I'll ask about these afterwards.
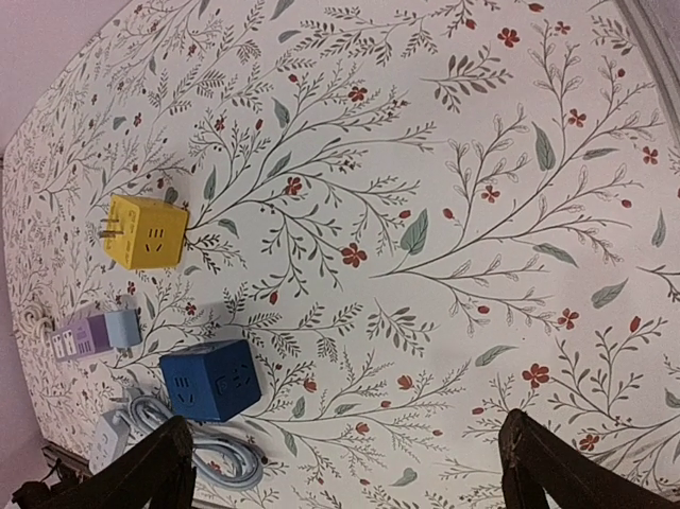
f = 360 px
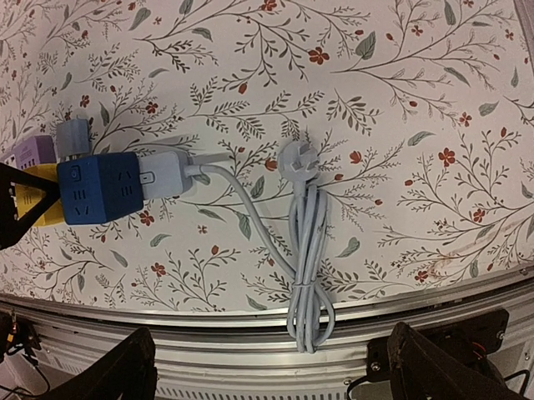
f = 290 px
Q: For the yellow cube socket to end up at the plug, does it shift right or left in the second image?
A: right
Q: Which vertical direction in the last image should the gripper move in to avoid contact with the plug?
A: down
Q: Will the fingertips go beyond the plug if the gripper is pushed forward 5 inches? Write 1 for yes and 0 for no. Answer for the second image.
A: 0
